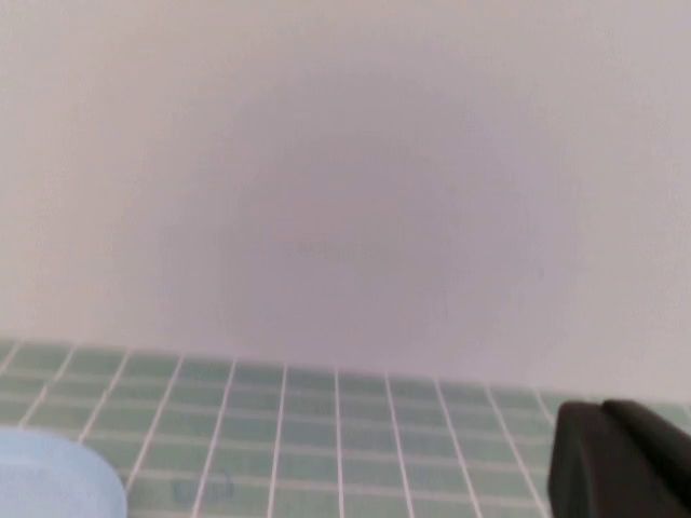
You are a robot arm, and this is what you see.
**What's the range from the camera to the light blue plate at 49,475, in cm? Number only.**
43.9

**Is pixel 545,438 more distant from the camera than 90 centimetres?**
No

**Depth of pixel 214,418 from the viewer, in cm? Number only.**
52.7

